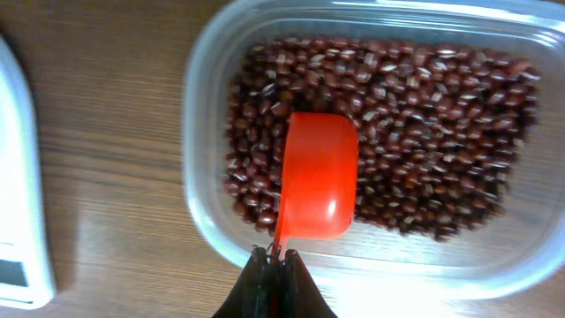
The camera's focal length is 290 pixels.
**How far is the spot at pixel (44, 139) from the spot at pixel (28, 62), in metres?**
I get 0.051 metres.

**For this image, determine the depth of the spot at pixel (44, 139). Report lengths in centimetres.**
It's roughly 19.8 centimetres from the lens.

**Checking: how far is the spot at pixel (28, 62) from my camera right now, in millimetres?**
I'd say 187 millimetres.

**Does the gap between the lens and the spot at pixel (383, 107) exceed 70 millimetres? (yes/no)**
yes

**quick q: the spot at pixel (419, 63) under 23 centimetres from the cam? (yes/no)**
yes

